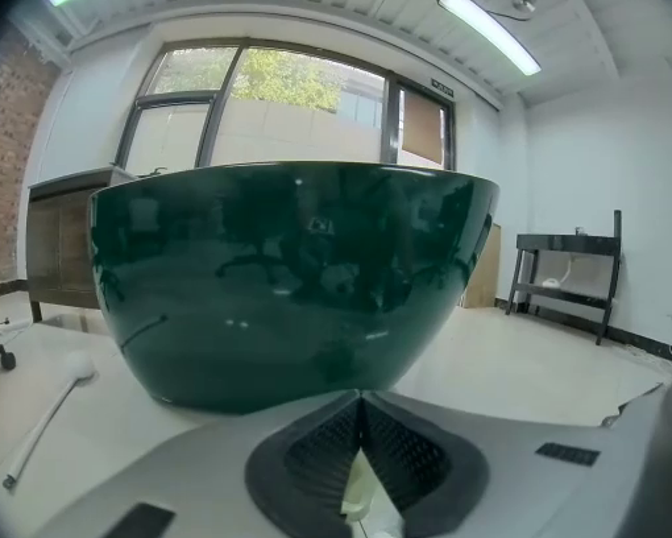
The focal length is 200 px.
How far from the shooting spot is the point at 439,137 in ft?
11.273

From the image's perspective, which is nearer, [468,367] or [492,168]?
[468,367]

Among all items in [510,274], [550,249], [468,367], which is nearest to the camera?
[468,367]

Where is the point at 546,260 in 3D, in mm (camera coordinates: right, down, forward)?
(4039, -266, 2632)

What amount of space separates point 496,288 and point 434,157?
9.987ft

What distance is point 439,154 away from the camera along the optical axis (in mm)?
3469

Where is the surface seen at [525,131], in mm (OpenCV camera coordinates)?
(3869, -3141, 2693)

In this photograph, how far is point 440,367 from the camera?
3.901ft

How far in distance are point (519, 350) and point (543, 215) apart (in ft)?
10.558

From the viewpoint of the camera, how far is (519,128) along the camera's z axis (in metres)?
2.760

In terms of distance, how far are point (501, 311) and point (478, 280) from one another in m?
0.783

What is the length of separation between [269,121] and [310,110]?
0.676 meters

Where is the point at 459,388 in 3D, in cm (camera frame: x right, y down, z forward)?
(71.6, 71.2, 92.2)

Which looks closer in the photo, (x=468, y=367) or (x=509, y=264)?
(x=468, y=367)

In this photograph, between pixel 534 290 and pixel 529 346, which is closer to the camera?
pixel 529 346

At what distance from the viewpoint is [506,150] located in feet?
10.310

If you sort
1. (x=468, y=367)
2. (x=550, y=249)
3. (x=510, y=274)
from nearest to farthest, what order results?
(x=468, y=367), (x=550, y=249), (x=510, y=274)

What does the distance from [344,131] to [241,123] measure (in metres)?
1.591

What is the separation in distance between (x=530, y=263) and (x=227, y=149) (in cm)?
569.7

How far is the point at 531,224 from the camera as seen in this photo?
2.899m

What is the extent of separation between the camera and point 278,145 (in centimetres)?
277.3

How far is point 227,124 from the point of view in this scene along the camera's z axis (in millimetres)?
2556

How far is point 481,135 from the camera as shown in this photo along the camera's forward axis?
3.093 metres
